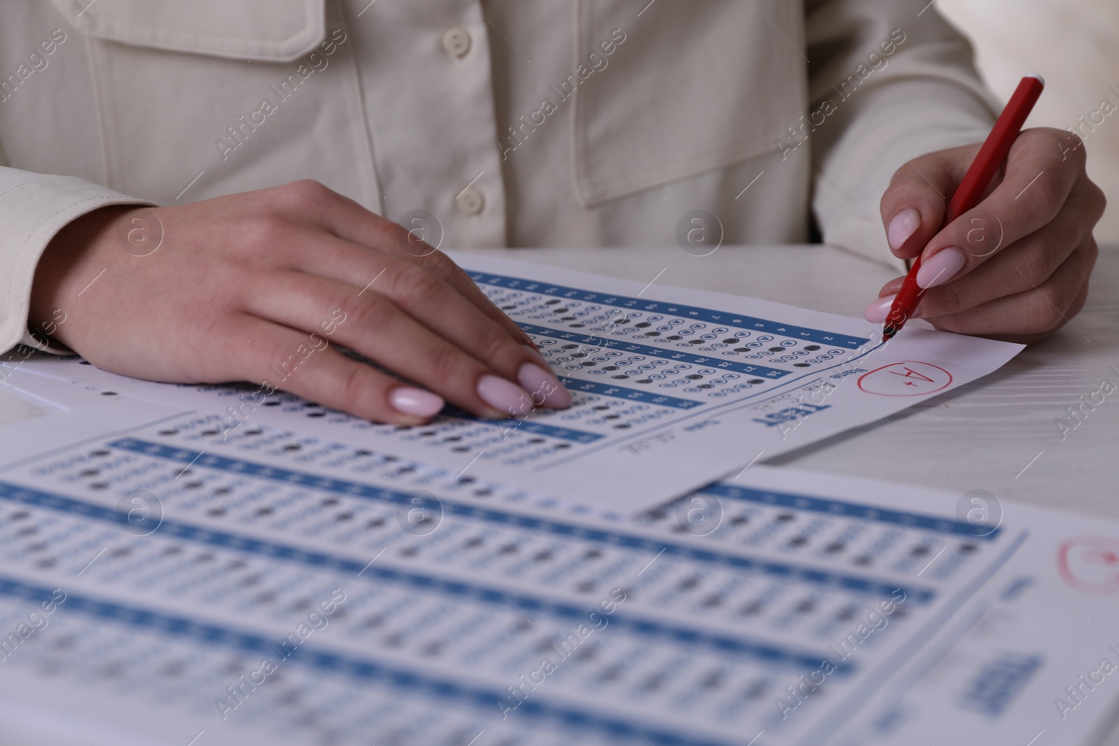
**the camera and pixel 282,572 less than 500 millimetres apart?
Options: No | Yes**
Yes

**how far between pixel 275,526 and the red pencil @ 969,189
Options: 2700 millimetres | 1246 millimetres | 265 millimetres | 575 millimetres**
265 millimetres

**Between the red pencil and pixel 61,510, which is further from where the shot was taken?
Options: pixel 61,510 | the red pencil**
the red pencil

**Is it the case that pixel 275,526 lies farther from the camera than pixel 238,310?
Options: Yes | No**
No

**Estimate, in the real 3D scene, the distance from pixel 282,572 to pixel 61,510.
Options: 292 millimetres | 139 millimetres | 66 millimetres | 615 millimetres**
66 millimetres

